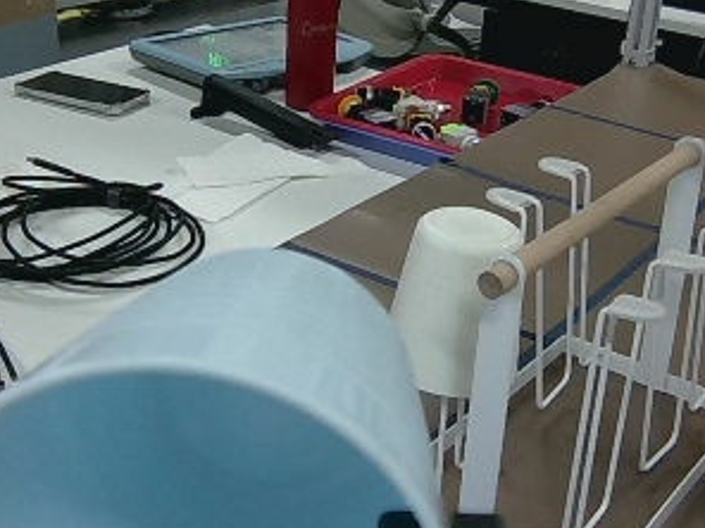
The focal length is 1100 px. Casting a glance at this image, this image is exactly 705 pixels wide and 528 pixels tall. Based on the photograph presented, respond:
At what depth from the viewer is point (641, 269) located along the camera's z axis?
0.898m

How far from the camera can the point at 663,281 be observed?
661 millimetres

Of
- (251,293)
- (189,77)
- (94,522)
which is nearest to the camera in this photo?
(251,293)

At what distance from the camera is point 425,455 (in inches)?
6.25

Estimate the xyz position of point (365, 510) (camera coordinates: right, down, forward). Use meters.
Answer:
(0.002, 0.044, 0.202)

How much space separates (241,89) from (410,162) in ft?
0.846

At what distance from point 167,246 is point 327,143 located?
0.985ft

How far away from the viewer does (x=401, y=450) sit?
14.3cm

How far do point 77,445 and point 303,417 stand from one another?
43mm

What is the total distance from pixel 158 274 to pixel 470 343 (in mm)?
495

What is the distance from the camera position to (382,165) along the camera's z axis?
4.124 feet

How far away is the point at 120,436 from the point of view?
0.670 ft

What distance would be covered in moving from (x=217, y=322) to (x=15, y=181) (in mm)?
1054

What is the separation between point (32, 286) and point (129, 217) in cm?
11.7

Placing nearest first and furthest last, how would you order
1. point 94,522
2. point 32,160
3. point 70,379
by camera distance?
point 70,379 < point 94,522 < point 32,160

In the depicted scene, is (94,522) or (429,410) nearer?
(94,522)

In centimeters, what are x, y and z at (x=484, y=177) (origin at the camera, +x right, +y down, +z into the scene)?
(12.7, -8.4, 105.6)

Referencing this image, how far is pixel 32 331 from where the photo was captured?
0.912m

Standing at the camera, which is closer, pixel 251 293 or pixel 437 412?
pixel 251 293

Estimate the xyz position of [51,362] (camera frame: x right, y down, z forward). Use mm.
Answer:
(-42, 14, 158)

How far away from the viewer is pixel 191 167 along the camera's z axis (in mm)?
1225

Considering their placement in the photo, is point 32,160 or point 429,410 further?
point 32,160

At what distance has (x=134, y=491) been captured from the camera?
203 mm
